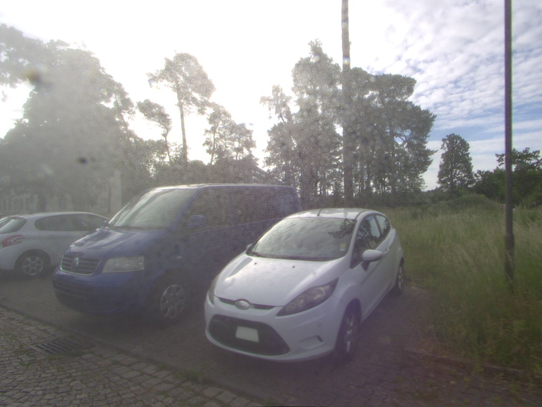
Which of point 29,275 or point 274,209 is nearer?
point 274,209

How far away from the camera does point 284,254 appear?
4.06 meters

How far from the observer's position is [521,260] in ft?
13.6

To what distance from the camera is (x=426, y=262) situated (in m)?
6.45

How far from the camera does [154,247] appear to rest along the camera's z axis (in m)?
4.37

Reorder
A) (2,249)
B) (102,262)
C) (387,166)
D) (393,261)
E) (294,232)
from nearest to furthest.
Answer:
1. (102,262)
2. (393,261)
3. (294,232)
4. (2,249)
5. (387,166)

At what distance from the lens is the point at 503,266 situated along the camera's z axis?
387 cm

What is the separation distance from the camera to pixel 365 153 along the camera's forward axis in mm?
52712

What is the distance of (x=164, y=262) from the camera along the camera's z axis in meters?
4.43

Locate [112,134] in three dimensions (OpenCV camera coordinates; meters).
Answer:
(-13.60, -5.71, 29.41)

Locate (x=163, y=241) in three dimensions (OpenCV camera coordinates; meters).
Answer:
(-1.41, 0.48, 4.47)

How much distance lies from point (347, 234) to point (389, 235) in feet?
2.85

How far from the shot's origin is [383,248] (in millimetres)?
4518

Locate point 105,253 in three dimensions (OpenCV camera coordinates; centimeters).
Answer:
(-204, 60, 421)

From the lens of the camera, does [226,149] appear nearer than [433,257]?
No

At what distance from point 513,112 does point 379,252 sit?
2.37 metres

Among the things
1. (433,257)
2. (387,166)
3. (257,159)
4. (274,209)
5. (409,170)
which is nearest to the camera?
(274,209)

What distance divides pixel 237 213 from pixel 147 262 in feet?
6.12

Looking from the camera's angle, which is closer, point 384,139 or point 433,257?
point 433,257

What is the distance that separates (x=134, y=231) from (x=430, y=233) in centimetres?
962

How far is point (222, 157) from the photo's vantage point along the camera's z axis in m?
70.8

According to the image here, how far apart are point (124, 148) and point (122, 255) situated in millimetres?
67010

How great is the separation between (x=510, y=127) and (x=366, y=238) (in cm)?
228
